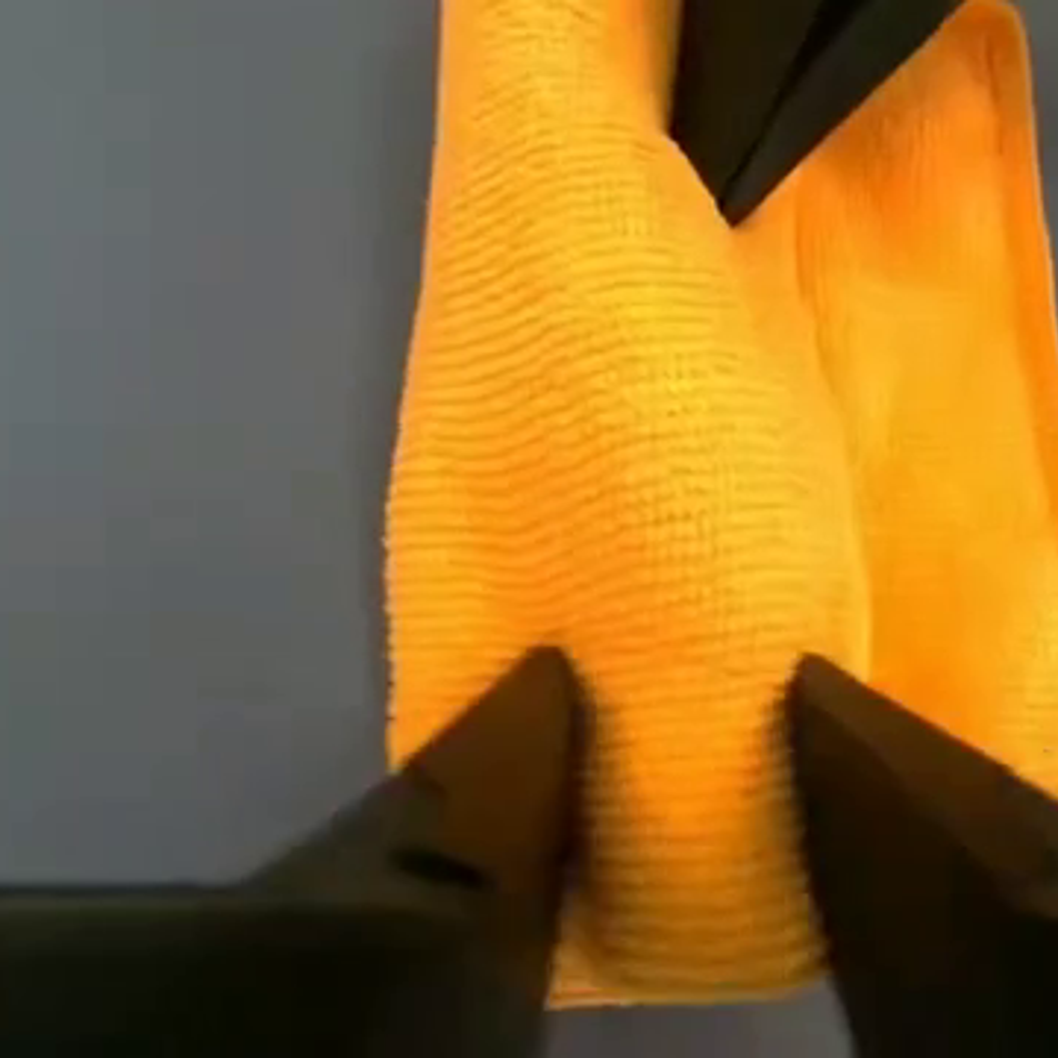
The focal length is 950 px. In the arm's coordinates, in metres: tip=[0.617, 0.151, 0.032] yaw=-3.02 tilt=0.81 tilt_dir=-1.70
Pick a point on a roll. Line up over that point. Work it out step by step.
Roll: at (677, 733)
Where the gripper would land: (663, 692)
Offset right in the picture ≈ -0.004 m
Offset up in the picture ≈ -0.008 m
Picture right, in the arm's axes = (cos(yaw), sin(yaw)) = (cos(-3.02), sin(-3.02)) = (-0.993, -0.121)
Picture up, in the arm's axes = (-sin(yaw), cos(yaw)) = (0.121, -0.993)
Move = offset right · picture right + offset up · picture up = -0.004 · (-0.993, -0.121) + (-0.008) · (0.121, -0.993) = (0.003, 0.008) m
Target = tip + move = (0.617, 0.151) + (0.003, 0.008) = (0.620, 0.159) m
Distance to move = √(0.003² + 0.008²) = 0.009 m
Lined up before moving (within 0.02 m)? 0.009 < 0.02, so yes
